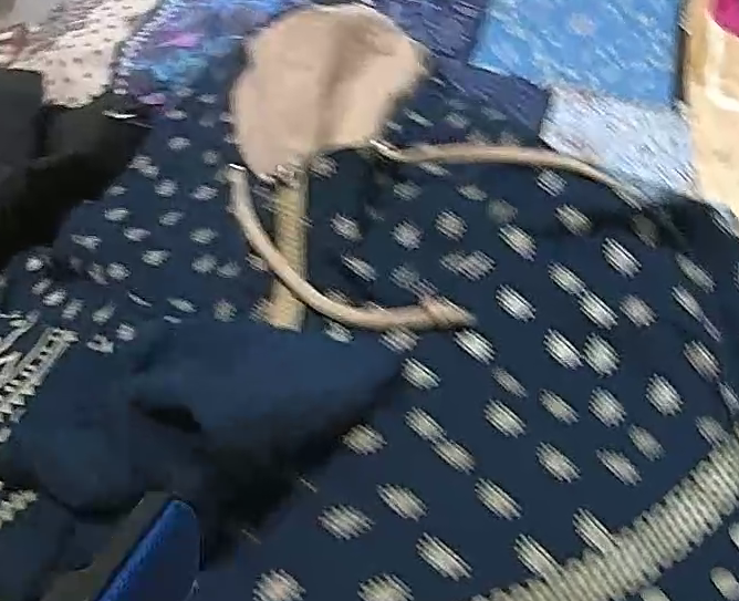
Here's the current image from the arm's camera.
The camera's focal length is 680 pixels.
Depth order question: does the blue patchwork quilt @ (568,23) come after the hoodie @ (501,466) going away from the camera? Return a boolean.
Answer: true
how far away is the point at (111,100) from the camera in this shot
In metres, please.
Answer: 0.562 m
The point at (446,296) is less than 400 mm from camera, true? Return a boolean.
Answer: true
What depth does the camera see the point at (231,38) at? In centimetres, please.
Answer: 58.6 cm
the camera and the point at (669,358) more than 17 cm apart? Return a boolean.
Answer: true
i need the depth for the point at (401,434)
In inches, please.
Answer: 9.1 in
